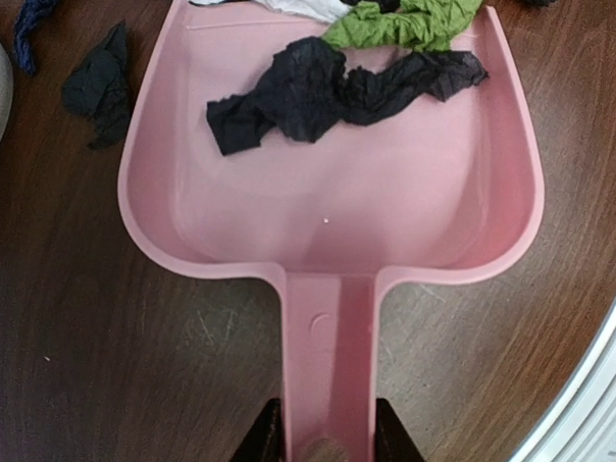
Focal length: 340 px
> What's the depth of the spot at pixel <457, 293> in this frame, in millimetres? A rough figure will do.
roughly 145 millimetres
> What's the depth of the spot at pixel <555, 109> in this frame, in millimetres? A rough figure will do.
roughly 131 millimetres
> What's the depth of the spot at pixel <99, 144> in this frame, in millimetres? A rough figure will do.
roughly 143 millimetres
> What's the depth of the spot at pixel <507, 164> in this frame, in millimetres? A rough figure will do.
roughly 112 millimetres
